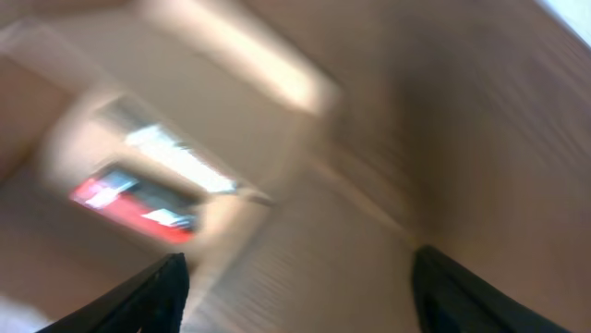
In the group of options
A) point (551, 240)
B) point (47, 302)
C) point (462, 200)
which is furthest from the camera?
point (551, 240)

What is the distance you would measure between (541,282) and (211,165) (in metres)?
0.425

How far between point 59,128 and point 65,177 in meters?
0.045

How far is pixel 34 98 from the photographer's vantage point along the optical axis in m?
0.270

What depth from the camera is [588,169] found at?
0.387 metres

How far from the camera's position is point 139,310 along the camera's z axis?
6.9 centimetres

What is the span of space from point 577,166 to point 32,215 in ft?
2.021

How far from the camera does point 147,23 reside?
28.9 centimetres

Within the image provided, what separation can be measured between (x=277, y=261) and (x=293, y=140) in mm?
127

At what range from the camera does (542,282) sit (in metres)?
0.371

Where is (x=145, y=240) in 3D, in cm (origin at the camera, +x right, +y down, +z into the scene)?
(-14.1, 7.3, 28.6)

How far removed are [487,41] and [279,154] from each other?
0.950 feet

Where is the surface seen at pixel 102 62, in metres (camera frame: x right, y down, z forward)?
(-0.181, -0.097, 0.281)

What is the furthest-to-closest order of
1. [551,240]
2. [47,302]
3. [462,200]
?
[551,240]
[462,200]
[47,302]

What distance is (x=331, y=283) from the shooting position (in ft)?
1.050

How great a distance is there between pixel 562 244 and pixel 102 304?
0.501 meters

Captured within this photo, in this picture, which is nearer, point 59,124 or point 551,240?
point 59,124

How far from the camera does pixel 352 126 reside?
327 mm

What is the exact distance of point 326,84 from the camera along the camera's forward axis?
322 millimetres

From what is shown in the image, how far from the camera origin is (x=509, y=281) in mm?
362

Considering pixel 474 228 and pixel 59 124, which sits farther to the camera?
pixel 474 228

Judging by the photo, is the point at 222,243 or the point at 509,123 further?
the point at 509,123

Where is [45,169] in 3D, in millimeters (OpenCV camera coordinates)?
(-226, 4, 271)
